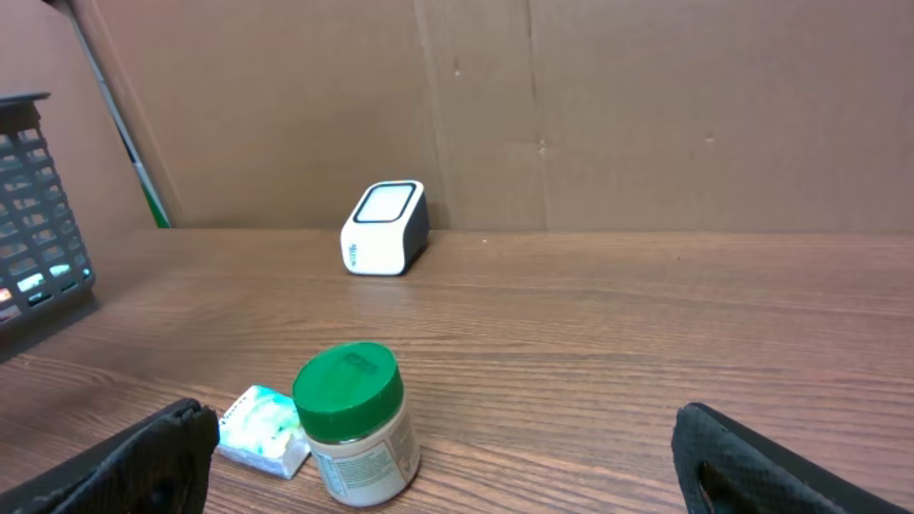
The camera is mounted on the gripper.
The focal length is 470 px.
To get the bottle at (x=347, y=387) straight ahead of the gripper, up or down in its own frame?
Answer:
down
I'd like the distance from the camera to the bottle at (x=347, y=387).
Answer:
27.3 cm
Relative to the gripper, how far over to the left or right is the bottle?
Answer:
left 6.3 cm
